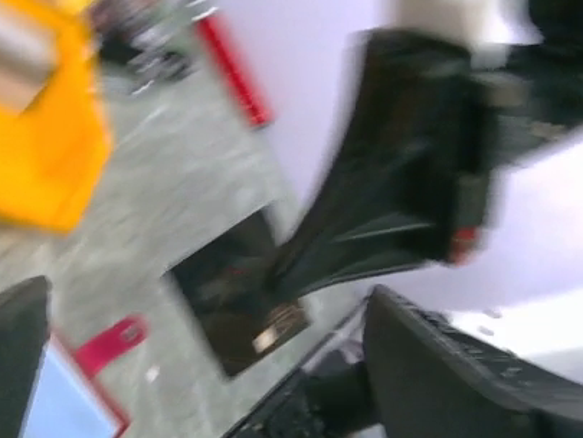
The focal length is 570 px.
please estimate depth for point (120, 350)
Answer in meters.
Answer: Its depth is about 0.389 meters.
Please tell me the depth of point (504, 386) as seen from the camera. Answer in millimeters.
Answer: Around 85 millimeters.
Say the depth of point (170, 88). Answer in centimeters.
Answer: Looks like 68.9 centimeters.
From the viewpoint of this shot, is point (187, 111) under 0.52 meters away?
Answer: no
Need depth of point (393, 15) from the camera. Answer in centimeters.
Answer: About 26.3 centimeters from the camera.
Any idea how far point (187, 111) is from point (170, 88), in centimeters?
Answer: Around 3.6 centimeters, point to point.
